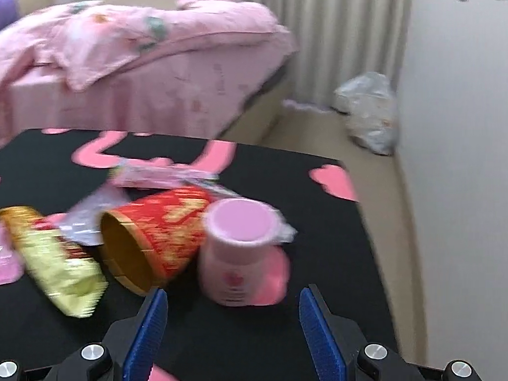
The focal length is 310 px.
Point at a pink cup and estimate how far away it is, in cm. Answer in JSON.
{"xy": [240, 251], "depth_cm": 19.2}
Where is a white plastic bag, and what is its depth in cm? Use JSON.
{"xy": [371, 112], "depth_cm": 149.3}
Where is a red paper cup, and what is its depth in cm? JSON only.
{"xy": [158, 238], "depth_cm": 19.9}
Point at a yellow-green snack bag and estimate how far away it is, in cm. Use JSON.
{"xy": [54, 265], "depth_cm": 19.8}
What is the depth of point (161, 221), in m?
0.208
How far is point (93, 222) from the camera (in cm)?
26.3
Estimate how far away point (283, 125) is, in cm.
177.3
